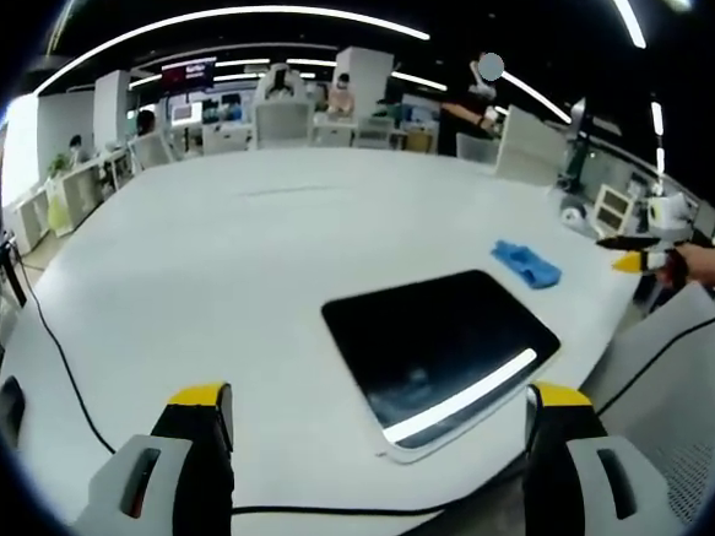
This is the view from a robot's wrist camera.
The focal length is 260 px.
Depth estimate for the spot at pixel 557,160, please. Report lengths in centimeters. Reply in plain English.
The spot at pixel 557,160 has a depth from the camera of 111.6 centimeters.
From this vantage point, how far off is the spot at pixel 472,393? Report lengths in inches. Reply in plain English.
The spot at pixel 472,393 appears at a camera distance of 7.1 inches.
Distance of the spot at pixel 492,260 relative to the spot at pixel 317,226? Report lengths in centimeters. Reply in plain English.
The straight-line distance between the spot at pixel 317,226 and the spot at pixel 492,260 is 28.5 centimeters.
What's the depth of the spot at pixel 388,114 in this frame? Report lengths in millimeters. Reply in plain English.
Seen from the camera, the spot at pixel 388,114 lies at a depth of 3628 millimeters.
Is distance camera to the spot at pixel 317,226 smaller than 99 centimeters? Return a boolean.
True
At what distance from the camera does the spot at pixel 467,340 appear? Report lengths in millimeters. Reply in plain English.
From the lens, the spot at pixel 467,340 is about 228 millimeters away.
